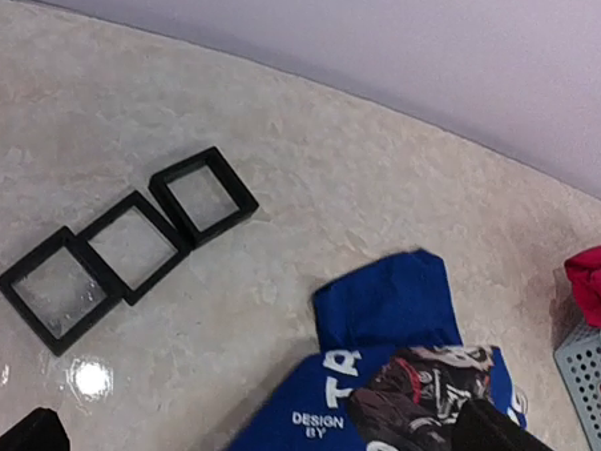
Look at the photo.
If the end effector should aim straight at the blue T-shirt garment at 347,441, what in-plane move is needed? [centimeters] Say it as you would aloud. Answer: right seven centimetres / down twenty centimetres
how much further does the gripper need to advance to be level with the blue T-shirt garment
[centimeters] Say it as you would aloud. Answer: thirteen centimetres
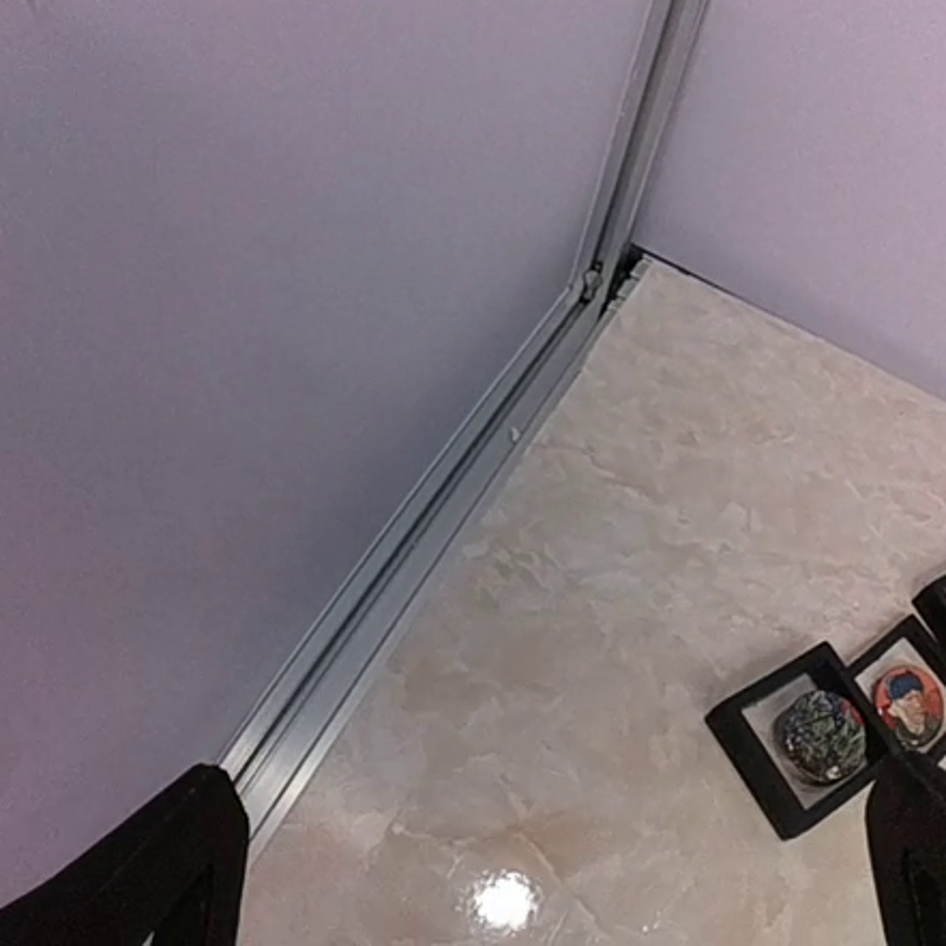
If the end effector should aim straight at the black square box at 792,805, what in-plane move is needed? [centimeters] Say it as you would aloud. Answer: right ten centimetres / down seventeen centimetres
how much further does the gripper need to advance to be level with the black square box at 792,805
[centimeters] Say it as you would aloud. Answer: twelve centimetres
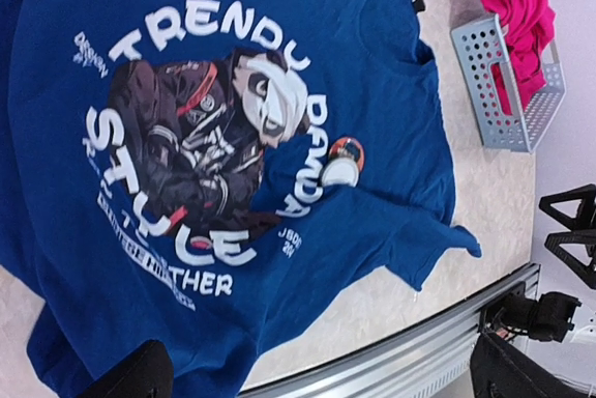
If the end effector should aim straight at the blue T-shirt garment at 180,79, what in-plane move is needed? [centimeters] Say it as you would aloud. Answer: left ten centimetres / up five centimetres
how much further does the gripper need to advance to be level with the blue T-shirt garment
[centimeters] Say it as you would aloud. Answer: nineteen centimetres
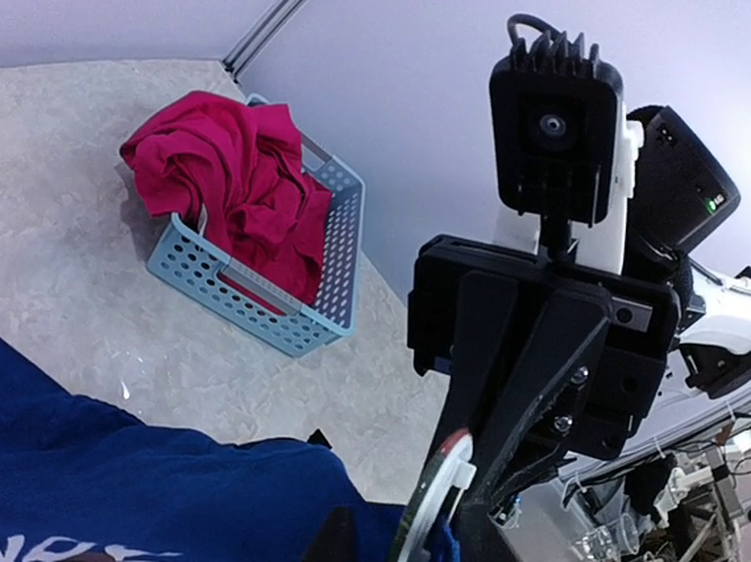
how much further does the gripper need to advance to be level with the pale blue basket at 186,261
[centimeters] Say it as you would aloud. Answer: twenty-nine centimetres
